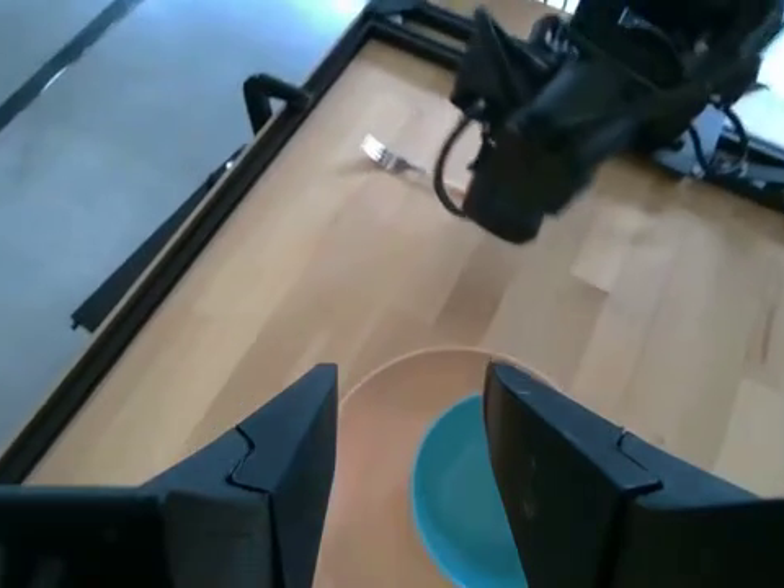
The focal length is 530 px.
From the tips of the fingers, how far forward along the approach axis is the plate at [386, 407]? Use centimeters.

31.7 centimetres.

